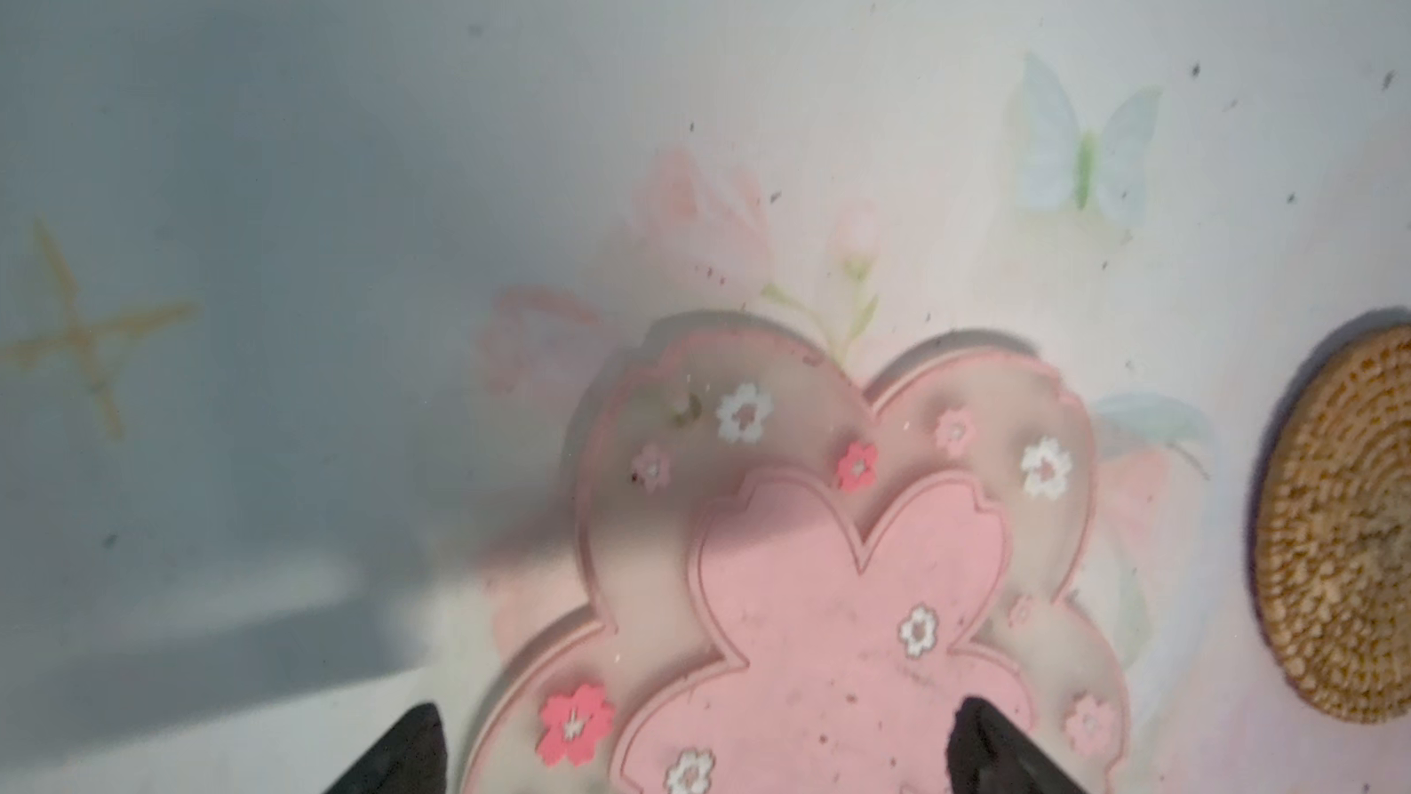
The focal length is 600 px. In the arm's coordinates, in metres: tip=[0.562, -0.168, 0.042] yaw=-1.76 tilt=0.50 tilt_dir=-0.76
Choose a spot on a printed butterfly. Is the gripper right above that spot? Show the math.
Printed butterfly: at (1081, 167)
Where the gripper would land: (665, 630)
Error right in the image ≈ 0.098 m
Error up in the image ≈ 0.091 m
Image right, in the arm's axes = (cos(yaw), sin(yaw)) = (cos(-1.76), sin(-1.76)) = (-0.188, -0.982)
Image up, in the arm's axes = (-sin(yaw), cos(yaw)) = (0.982, -0.188)
Move = error right · image right + error up · image up = 0.098 · (-0.188, -0.982) + 0.091 · (0.982, -0.188) = (0.071, -0.113) m
Goal = tip + move = (0.562, -0.168) + (0.071, -0.113) = (0.633, -0.281) m
Distance to move = √(0.071² + (-0.113)²) = 0.133 m
Lined up (within 0.02 m)? 0.133 ≥ 0.02, so no
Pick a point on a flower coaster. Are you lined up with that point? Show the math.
Flower coaster: at (833, 545)
Where the gripper would land: (665, 630)
Error right in the image ≈ 0.036 m
Error up in the image ≈ 0.013 m
Image right, in the arm's axes = (cos(yaw), sin(yaw)) = (cos(-1.76), sin(-1.76)) = (-0.188, -0.982)
Image up, in the arm's axes = (-sin(yaw), cos(yaw)) = (0.982, -0.188)
Move = error right · image right + error up · image up = 0.036 · (-0.188, -0.982) + 0.013 · (0.982, -0.188) = (0.006, -0.038) m
Goal = tip + move = (0.562, -0.168) + (0.006, -0.038) = (0.568, -0.206) m
Distance to move = √(0.006² + (-0.038)²) = 0.038 m
Lined up (within 0.02 m)? 0.038 ≥ 0.02, so no
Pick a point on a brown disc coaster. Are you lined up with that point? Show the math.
Brown disc coaster: at (1389, 501)
Where the gripper would land: (665, 630)
Error right in the image ≈ 0.215 m
Error up in the image ≈ 0.011 m
Image right, in the arm's axes = (cos(yaw), sin(yaw)) = (cos(-1.76), sin(-1.76)) = (-0.188, -0.982)
Image up, in the arm's axes = (-sin(yaw), cos(yaw)) = (0.982, -0.188)
Move = error right · image right + error up · image up = 0.215 · (-0.188, -0.982) + 0.011 · (0.982, -0.188) = (-0.030, -0.213) m
Goal = tip + move = (0.562, -0.168) + (-0.030, -0.213) = (0.532, -0.381) m
Distance to move = √((-0.030)² + (-0.213)²) = 0.215 m
Lined up (within 0.02 m)? 0.215 ≥ 0.02, so no
